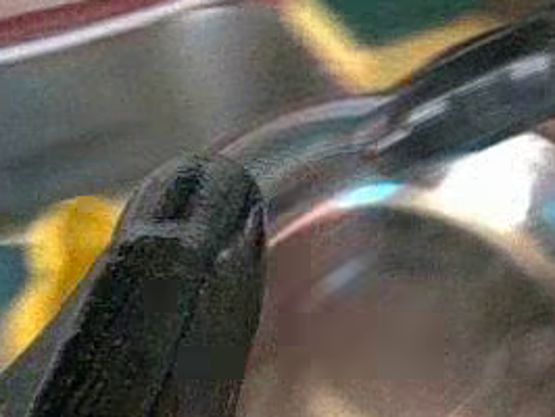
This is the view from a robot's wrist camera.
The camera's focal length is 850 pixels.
Please tell me the depth of the point at (305, 278) as seen from the camera. In cm, please. A rough figure will do. Leave out the unit.
26
Of the point at (155, 67) and the point at (503, 411), which has the smaller depth?
point at (503, 411)
please estimate depth for the point at (432, 101)
In cm, please. A rough figure will do. Leave out the unit.
23
depth from camera for the point at (188, 284)
In cm, please. A rough figure will do. Leave out the unit.
8
What's the range from the camera to the point at (362, 222)? In cm, please. A rough figure will do. Leave out the unit.
26
What's the camera's distance to the point at (422, 134)? In cm, please. A rough figure will do. Leave out the unit.
23
